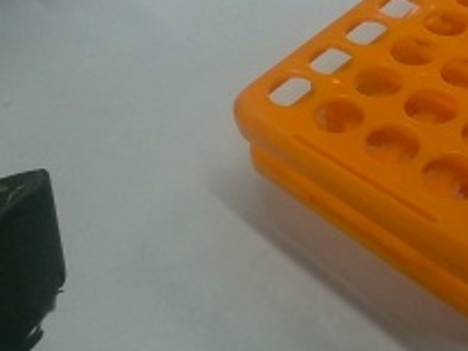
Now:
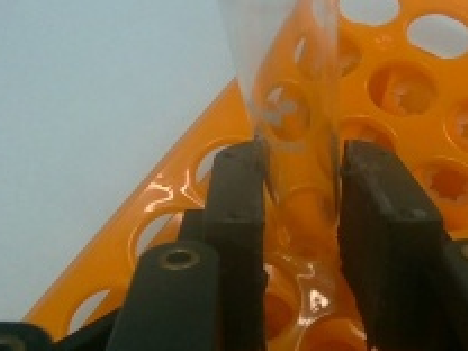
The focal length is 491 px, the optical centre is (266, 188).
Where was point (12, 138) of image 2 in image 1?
out of view
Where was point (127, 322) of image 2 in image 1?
on the gripper
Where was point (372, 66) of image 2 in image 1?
out of view
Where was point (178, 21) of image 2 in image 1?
out of view
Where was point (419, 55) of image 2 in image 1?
out of view
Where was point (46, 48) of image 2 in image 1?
out of view
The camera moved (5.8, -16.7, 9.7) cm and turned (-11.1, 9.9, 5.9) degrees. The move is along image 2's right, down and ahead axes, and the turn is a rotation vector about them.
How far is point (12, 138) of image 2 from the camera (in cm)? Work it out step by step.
Match in image 1: out of view, so can't triangulate
Depth ≈ 18.6 cm
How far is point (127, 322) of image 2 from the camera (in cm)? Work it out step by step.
Match in image 1: it moves with the camera, so can't triangulate
Depth ≈ 6.0 cm
